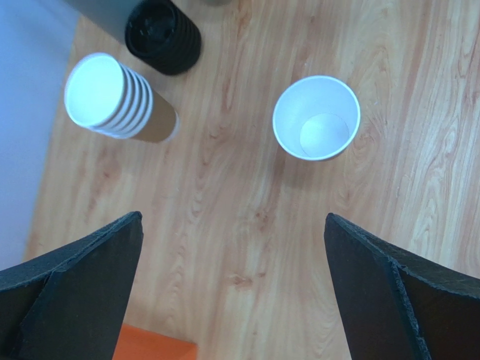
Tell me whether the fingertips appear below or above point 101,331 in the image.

above

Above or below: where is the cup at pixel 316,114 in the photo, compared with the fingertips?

above

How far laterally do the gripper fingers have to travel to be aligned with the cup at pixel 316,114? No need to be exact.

103 mm to the right

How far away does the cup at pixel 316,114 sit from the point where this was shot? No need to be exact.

roughly 420 mm

